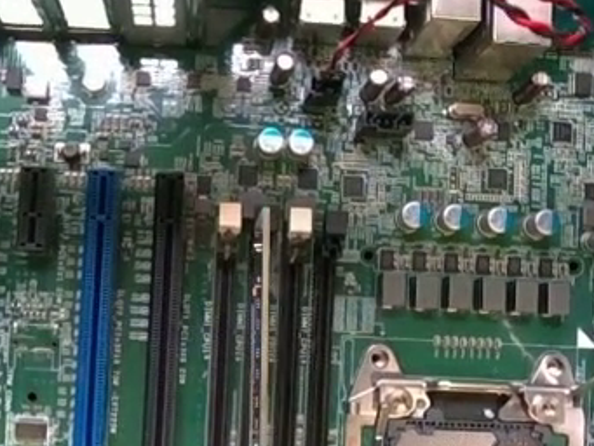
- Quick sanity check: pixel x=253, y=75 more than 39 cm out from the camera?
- nope
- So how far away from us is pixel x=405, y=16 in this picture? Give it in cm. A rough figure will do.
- around 23 cm
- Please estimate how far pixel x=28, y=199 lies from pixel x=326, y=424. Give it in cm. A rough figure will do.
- around 11 cm
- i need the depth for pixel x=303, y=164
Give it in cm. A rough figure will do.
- around 22 cm
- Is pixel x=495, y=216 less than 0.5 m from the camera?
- yep
